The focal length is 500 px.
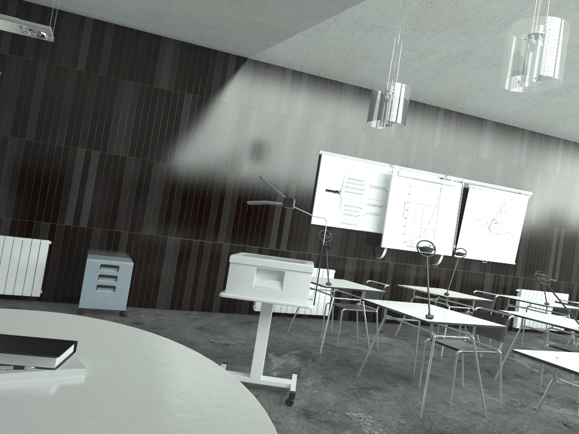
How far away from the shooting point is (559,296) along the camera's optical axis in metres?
8.30

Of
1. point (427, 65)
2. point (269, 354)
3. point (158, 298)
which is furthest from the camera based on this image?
point (427, 65)

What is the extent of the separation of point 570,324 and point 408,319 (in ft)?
4.66

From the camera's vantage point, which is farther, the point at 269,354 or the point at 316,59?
the point at 316,59

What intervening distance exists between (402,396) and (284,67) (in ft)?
14.6

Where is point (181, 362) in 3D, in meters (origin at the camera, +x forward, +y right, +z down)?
(1.34, -0.29, 0.39)

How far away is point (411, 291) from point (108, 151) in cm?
457

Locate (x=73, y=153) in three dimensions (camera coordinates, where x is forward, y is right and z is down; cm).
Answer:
(566, -244, -72)

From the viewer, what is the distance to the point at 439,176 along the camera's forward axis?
24.4ft

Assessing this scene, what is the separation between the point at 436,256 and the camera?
7480 mm

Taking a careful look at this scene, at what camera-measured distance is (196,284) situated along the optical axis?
20.3ft

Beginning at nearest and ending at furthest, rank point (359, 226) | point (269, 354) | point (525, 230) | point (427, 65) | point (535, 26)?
point (535, 26) → point (269, 354) → point (427, 65) → point (359, 226) → point (525, 230)

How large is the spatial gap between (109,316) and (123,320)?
188 mm

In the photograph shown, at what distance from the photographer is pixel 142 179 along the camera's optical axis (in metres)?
5.93

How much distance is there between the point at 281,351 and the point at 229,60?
12.1 feet

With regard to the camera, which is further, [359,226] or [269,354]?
[359,226]

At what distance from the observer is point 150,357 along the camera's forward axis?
1.35m

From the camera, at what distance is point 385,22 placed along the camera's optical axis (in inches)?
226

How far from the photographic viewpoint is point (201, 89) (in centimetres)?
620

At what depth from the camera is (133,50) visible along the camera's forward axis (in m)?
5.93

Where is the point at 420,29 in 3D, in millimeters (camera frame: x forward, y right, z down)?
(5833, 1529, -2187)

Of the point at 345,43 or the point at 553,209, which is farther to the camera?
the point at 553,209

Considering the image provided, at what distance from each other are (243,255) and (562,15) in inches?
185
